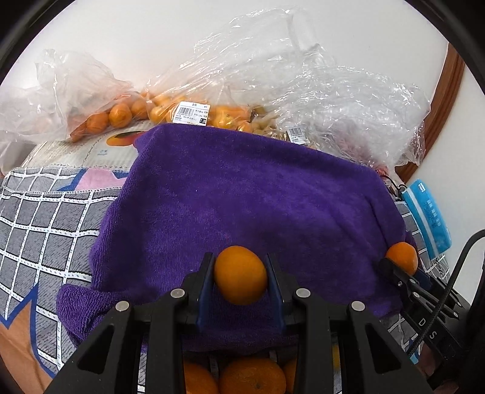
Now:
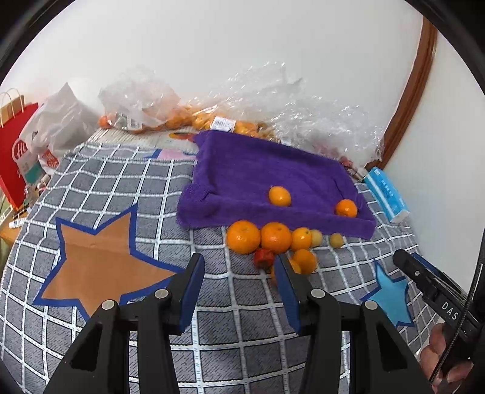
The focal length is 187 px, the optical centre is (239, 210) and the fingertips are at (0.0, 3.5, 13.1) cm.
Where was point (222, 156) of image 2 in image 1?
[174, 174]
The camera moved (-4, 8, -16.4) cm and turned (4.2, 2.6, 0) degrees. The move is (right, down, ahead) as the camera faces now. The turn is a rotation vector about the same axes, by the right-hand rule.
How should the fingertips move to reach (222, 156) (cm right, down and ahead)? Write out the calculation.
In image 1: (174, 174)
Lens distortion: small
Corrected for the turn = (174, 174) rotated by (-4.2, -2.6, 0) degrees = (165, 188)
Parallax in x = 165 - 222 = -57 px
Pixels from centre = 165 - 239 = -74 px
Depth = (focal length · move right - pixels from centre · move ahead) / parallax = (187 · (-4) - (-74) · (-16.4)) / (-57) = (-748 - 1213.6) / (-57) = -1961.6 / (-57) = 34.4 cm
Right of the camera ≈ -3.2 cm
Down from the camera ≈ -10.3 cm
From the fingertips = (right, down, depth) - fingertips = (-3.2, -10.3, 34.4) - (0.0, 3.5, 13.1) = (-3.2, -13.8, 21.3) cm
Between the fingers? no
